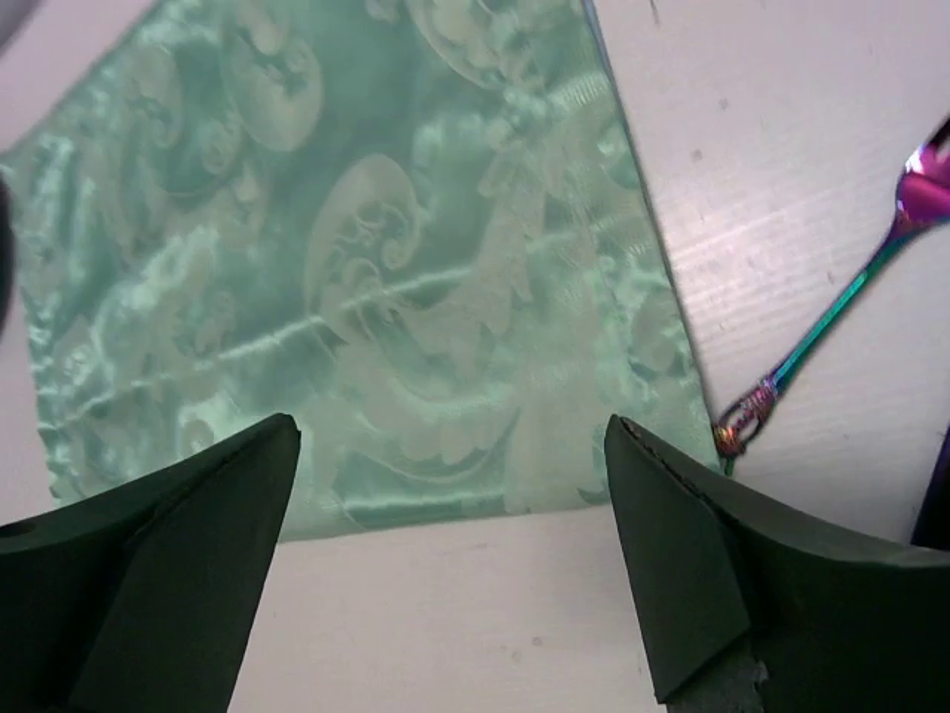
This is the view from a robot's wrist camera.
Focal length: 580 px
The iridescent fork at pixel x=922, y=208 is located 18.3 centimeters from the end effector's fingertips.
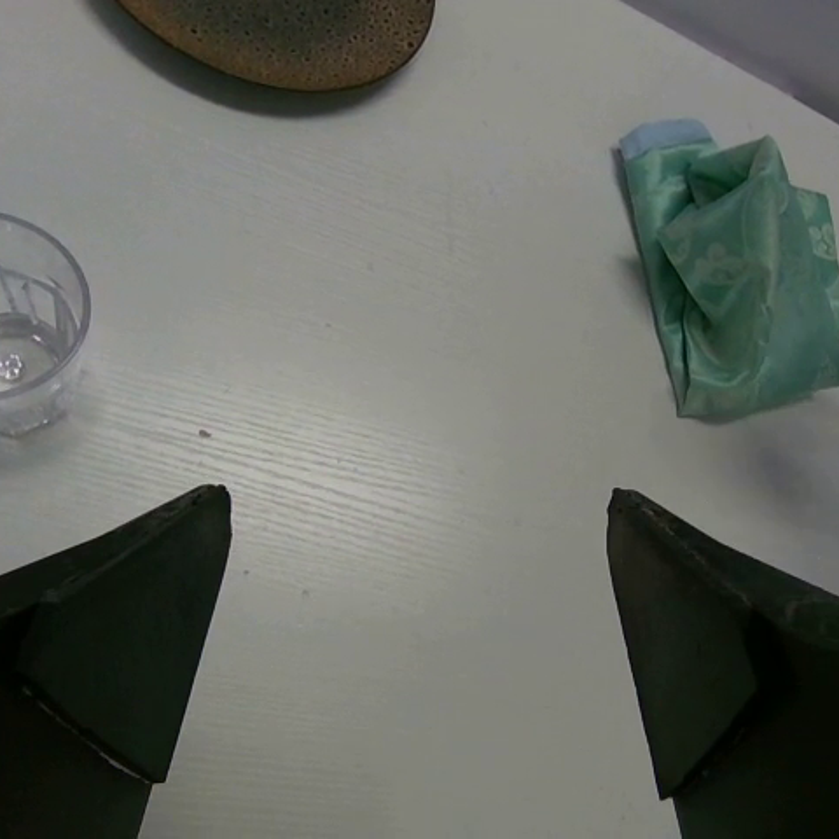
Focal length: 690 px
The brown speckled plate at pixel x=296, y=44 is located 42.5 centimeters from the end effector's fingertips.
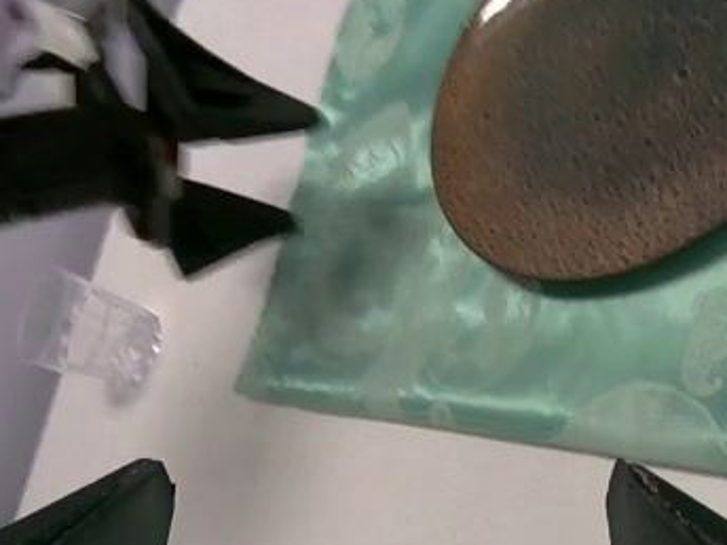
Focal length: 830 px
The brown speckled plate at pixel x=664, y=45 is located 34.2 centimeters from the end effector's fingertips.
